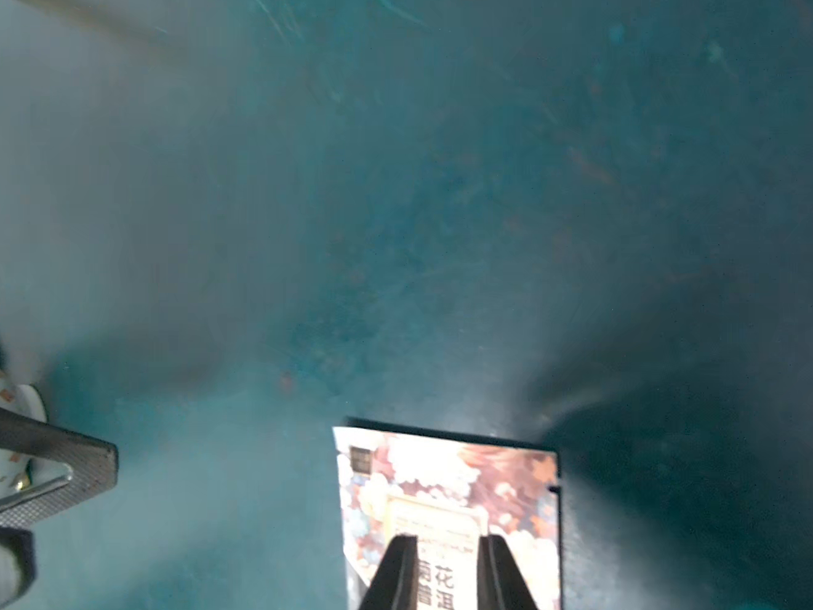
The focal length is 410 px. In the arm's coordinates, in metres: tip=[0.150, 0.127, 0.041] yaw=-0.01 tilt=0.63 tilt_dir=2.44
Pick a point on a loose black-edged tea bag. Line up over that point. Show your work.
Loose black-edged tea bag: pixel (447, 479)
Where the gripper would land: (490, 504)
Error right in the picture ≈ -0.014 m
Error up in the picture ≈ 0.004 m
Picture right, in the arm's axes = (cos(yaw), sin(yaw)) = (cos(-0.01), sin(-0.01)) = (1.000, -0.010)
Picture up, in the arm's axes = (-sin(yaw), cos(yaw)) = (0.010, 1.000)
Move = error right × picture right + error up × picture up = -0.014 × (1.000, -0.010) + 0.004 × (0.010, 1.000) = (-0.014, 0.004) m
Goal = tip + move = (0.150, 0.127) + (-0.014, 0.004) = (0.136, 0.131) m
Distance to move = √((-0.014)² + 0.004²) = 0.015 m
Lined up to begin with (within 0.02 m)? 0.015 < 0.02, so yes
